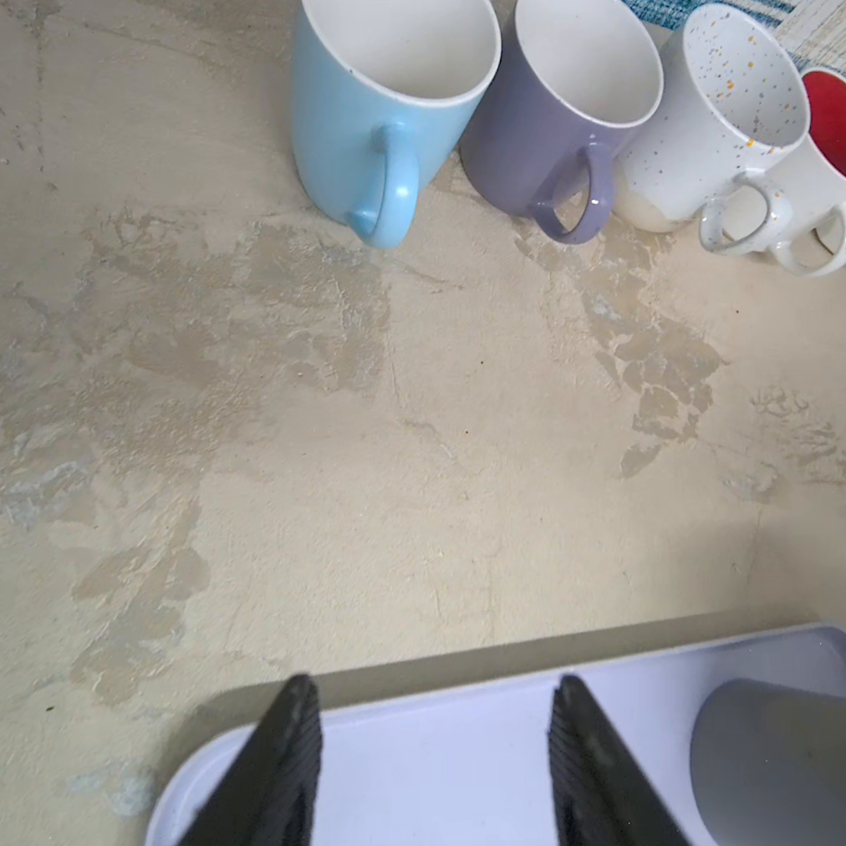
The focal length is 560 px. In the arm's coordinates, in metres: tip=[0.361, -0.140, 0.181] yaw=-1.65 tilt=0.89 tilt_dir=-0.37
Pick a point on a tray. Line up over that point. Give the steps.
Tray: pixel (452, 772)
Going straight down, the gripper lands at: (304, 658)
Offset right in the image ≈ 0.067 m
Offset up in the image ≈ -0.043 m
Image right, in the arm's axes = (cos(yaw), sin(yaw)) = (cos(-1.65), sin(-1.65)) = (-0.079, -0.997)
Image up, in the arm's axes = (-sin(yaw), cos(yaw)) = (0.997, -0.079)
Move = offset right · image right + offset up · image up = 0.067 · (-0.079, -0.997) + (-0.043) · (0.997, -0.079) = (-0.048, -0.063) m
Target = tip + move = (0.361, -0.140) + (-0.048, -0.063) = (0.313, -0.203) m
Length of the move = √((-0.048)² + (-0.063)²) = 0.079 m
Lined up to begin with (within 0.02 m)? 0.079 ≥ 0.02, so no
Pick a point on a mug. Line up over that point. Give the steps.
Mug: pixel (843, 789)
Going straight down, the gripper lands at: (304, 658)
Offset right in the image ≈ 0.201 m
Offset up in the image ≈ -0.044 m
Image right, in the arm's axes = (cos(yaw), sin(yaw)) = (cos(-1.65), sin(-1.65)) = (-0.079, -0.997)
Image up, in the arm's axes = (-sin(yaw), cos(yaw)) = (0.997, -0.079)
Move = offset right · image right + offset up · image up = 0.201 · (-0.079, -0.997) + (-0.044) · (0.997, -0.079) = (-0.060, -0.197) m
Target = tip + move = (0.361, -0.140) + (-0.060, -0.197) = (0.301, -0.337) m
Length of the move = √((-0.060)² + (-0.197)²) = 0.206 m
Lined up to begin with (within 0.02 m)? 0.206 ≥ 0.02, so no
